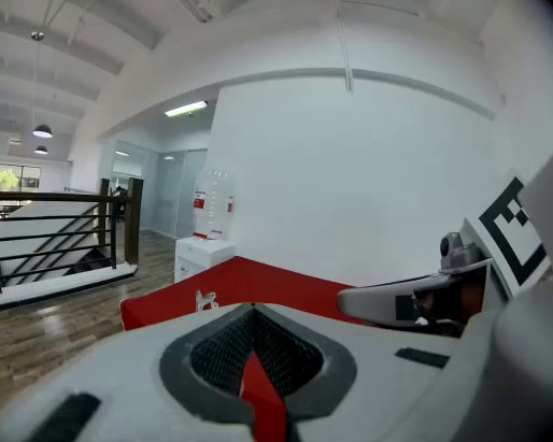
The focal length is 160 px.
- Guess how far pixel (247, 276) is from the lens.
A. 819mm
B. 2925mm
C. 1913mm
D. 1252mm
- A
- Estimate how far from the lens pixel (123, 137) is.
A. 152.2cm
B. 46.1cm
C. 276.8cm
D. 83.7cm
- C
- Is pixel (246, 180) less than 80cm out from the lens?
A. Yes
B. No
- B
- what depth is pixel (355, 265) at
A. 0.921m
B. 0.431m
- A
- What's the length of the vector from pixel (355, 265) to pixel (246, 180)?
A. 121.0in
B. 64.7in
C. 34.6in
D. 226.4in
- C
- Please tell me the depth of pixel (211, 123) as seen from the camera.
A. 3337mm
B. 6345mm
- A
